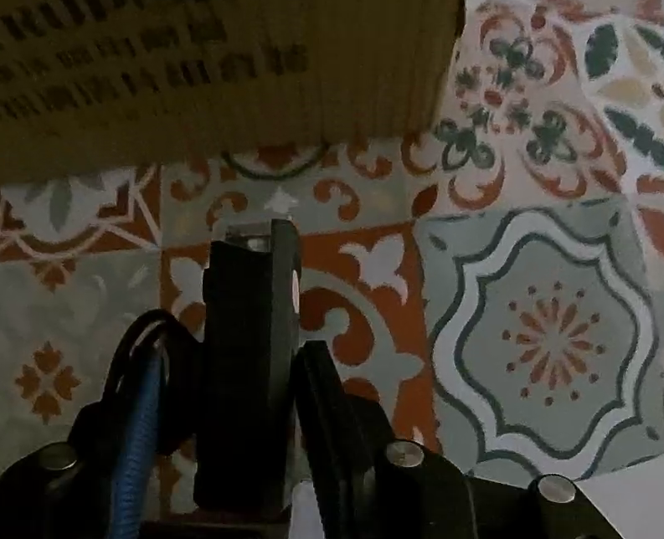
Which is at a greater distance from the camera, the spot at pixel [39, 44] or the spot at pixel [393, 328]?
the spot at pixel [393, 328]
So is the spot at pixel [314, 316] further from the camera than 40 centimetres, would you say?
no
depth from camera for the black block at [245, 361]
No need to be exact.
11 centimetres
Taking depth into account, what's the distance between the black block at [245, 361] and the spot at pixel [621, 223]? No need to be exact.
16 centimetres
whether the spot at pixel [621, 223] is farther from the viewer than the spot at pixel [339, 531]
yes
